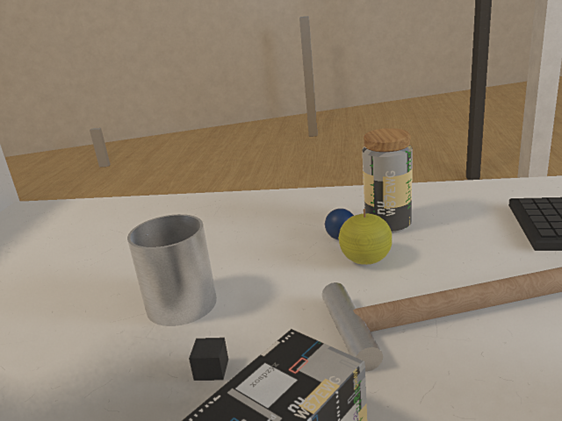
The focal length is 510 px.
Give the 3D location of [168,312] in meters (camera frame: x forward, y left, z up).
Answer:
(0.537, 0.120, -0.109)

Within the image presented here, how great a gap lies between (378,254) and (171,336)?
251 millimetres

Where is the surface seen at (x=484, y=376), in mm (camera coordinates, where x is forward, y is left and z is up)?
(434, -175, -143)

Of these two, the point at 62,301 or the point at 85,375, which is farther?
the point at 62,301

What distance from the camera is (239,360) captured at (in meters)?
0.483

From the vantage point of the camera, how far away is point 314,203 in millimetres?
803

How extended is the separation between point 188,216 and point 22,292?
254mm

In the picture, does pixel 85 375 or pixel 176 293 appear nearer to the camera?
pixel 85 375

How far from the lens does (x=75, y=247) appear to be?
743 mm

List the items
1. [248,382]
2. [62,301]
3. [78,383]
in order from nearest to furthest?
[248,382], [78,383], [62,301]

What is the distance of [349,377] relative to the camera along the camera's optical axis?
13.68 inches

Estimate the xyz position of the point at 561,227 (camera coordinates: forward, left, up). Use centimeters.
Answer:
(61.9, -34.4, -2.1)

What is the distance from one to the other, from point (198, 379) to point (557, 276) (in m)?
0.372

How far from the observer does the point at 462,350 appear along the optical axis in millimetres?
466

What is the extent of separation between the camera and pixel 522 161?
1679mm

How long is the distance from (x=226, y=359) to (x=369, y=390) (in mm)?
136

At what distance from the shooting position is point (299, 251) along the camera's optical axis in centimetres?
66.6

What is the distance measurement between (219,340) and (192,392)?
5.0 cm

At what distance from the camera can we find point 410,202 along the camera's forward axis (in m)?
0.676

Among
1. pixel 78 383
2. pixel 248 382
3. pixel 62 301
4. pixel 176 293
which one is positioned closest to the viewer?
pixel 248 382

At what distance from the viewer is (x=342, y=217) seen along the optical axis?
65.9 centimetres

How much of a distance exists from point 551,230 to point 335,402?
0.417 m

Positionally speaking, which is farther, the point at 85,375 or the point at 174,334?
the point at 174,334
